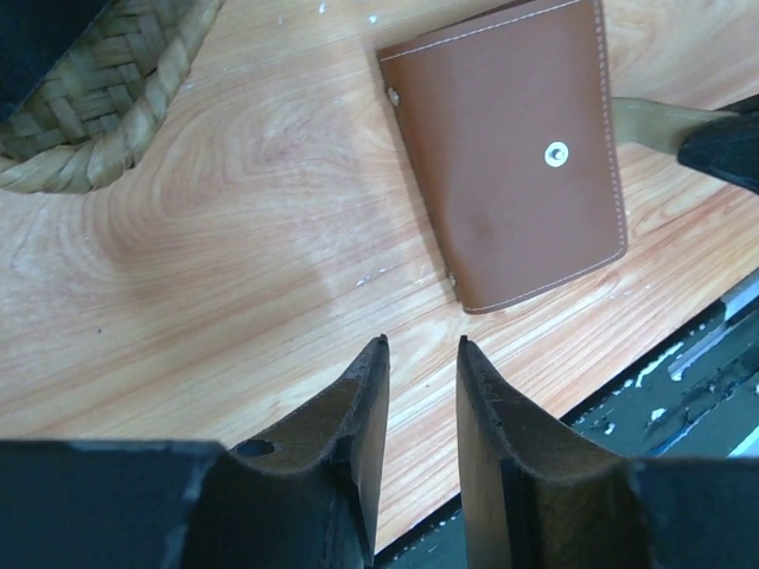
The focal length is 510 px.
Query: Will the fingertips go beyond the brown cover at pixel 497,80 if the gripper is pushed forward 2 inches?
A: No B: Yes
Result: A
Query: Horizontally in the photo, is the path from the brown cover at pixel 497,80 to the basket at pixel 50,157 to the right or to the left?
A: right B: left
Result: B
Query: The brown cover at pixel 497,80 is fixed in place. Closer to the camera or farther from it: which way does the basket at pixel 50,157 have to go to reach it?
A: farther B: closer
Result: A
